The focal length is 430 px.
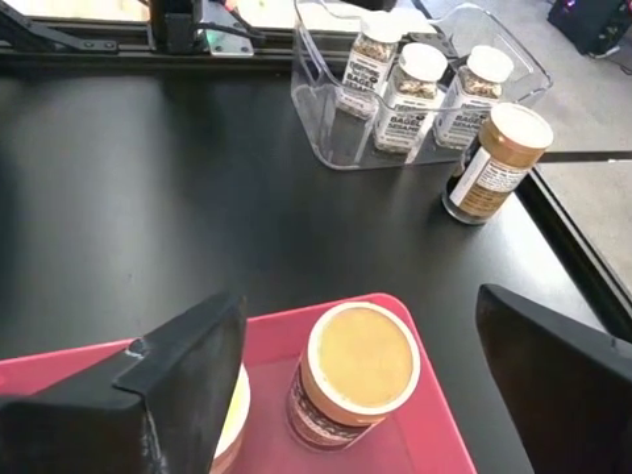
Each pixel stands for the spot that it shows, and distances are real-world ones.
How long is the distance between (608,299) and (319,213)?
11.54 inches

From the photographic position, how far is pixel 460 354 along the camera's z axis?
1.151 feet

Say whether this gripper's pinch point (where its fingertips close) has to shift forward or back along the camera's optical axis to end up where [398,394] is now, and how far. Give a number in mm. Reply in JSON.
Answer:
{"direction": "forward", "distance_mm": 97}

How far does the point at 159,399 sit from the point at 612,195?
2.34m

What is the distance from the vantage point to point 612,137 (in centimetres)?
222.0

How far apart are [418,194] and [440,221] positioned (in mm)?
40

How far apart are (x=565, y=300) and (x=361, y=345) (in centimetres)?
28.6

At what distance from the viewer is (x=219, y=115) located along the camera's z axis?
0.47m

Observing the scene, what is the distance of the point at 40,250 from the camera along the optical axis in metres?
0.34

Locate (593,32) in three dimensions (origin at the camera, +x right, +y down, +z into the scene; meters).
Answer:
(1.805, -1.333, 2.691)

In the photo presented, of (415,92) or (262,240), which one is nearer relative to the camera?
(262,240)

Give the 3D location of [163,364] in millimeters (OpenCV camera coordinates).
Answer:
(-23, 19, 67)

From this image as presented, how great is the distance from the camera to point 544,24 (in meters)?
2.94

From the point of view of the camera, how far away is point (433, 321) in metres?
0.36

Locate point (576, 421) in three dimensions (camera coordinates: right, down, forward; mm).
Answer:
(44, 31, 71)

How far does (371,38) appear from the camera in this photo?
17.02 inches

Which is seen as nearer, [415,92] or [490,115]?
[490,115]

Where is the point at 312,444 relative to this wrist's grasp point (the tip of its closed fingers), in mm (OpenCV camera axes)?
(-16, 112, 159)

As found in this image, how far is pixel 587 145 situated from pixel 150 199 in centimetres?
236.6

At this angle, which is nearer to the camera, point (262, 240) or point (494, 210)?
point (262, 240)

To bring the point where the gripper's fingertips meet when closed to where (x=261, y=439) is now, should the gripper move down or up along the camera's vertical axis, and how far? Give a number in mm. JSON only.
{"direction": "down", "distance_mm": 116}

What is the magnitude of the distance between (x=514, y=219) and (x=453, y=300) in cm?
14.2

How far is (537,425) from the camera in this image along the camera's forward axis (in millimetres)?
82

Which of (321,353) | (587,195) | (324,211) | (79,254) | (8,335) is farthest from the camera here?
(587,195)

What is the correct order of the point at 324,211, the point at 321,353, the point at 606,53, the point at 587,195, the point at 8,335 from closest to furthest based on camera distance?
1. the point at 321,353
2. the point at 8,335
3. the point at 324,211
4. the point at 587,195
5. the point at 606,53

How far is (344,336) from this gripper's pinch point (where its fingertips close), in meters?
0.12

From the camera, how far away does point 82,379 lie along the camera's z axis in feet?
0.21
